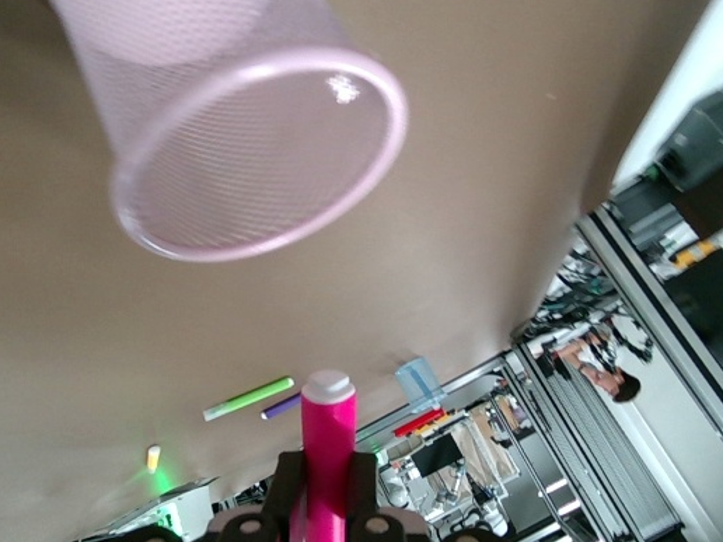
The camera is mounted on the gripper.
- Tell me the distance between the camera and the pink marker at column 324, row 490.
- Approx. 15.0 cm.
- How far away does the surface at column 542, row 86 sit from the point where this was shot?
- Approx. 40.2 cm.
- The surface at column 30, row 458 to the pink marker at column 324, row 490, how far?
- Approx. 58.7 cm.
